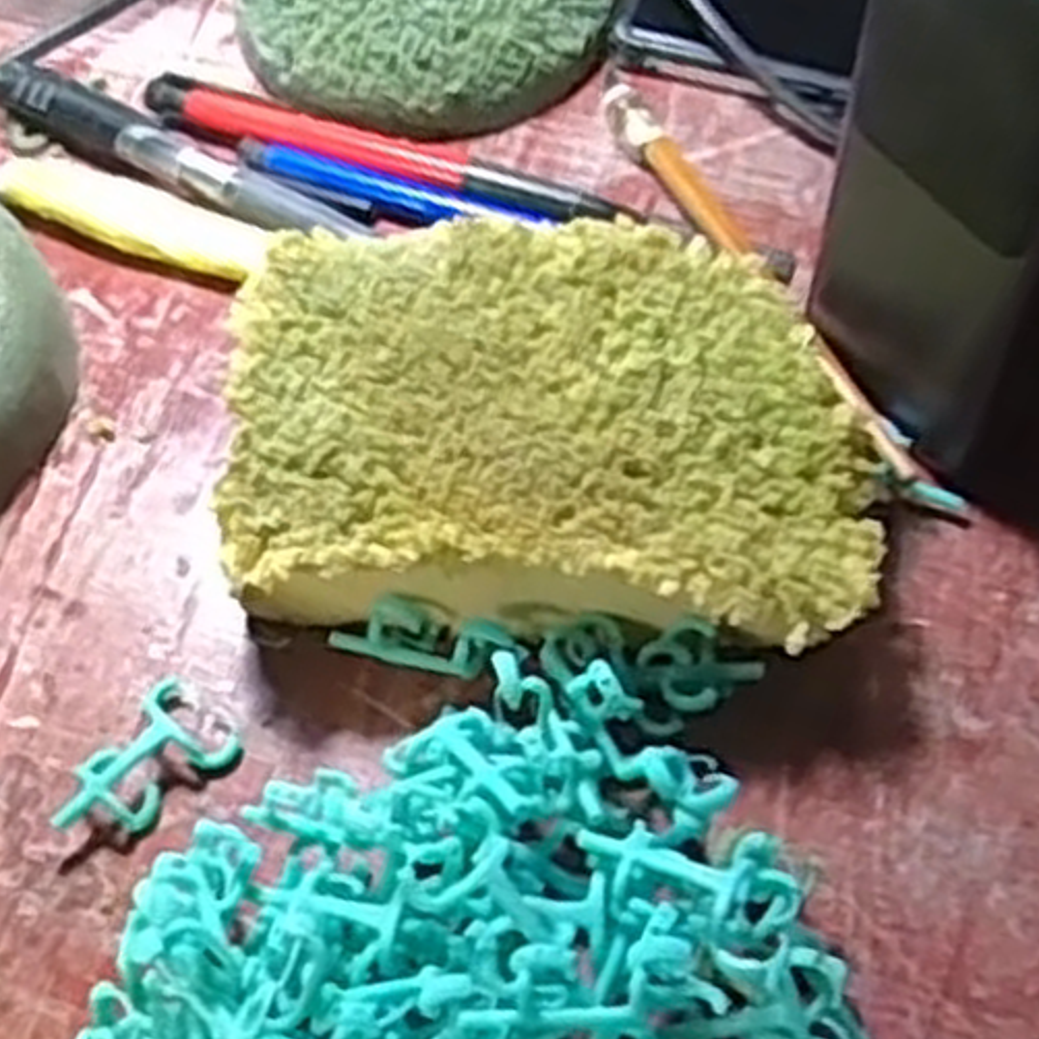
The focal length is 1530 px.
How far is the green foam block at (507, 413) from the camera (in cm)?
33.3
